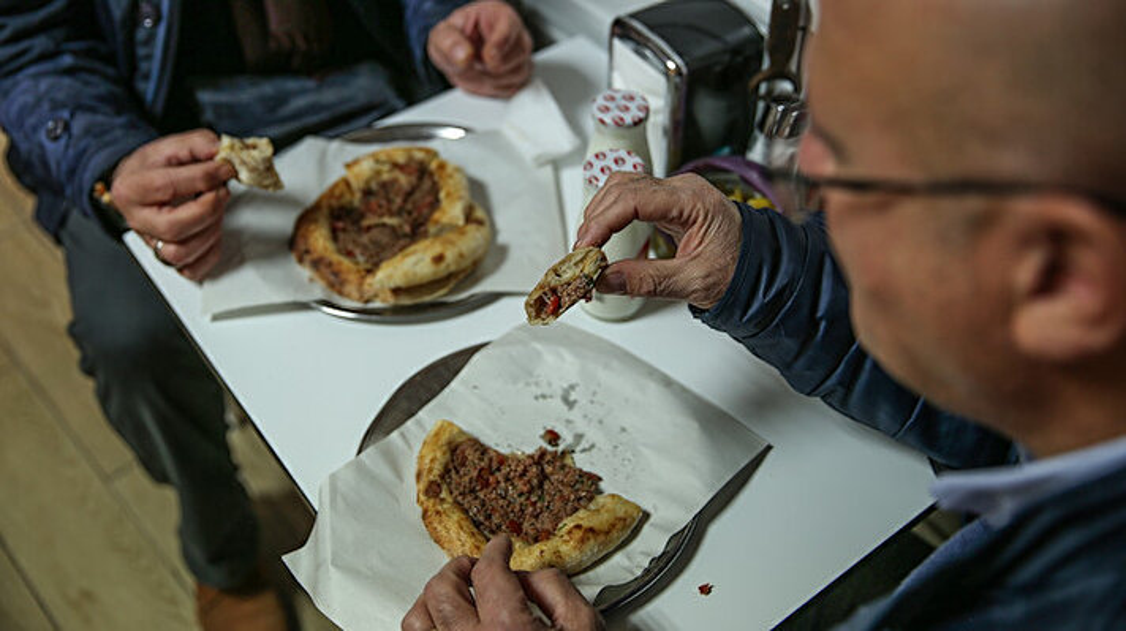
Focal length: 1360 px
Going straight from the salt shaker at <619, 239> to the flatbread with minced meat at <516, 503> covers 0.25 meters.
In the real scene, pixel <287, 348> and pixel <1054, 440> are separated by 0.68 meters, point to point.
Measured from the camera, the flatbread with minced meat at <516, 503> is 1.10 meters away.
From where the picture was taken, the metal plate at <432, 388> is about 1.17 meters away.
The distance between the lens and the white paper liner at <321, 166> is 1.38 meters.
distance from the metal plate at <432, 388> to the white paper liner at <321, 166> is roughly 0.32 meters
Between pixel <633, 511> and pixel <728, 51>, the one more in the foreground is pixel <633, 511>.
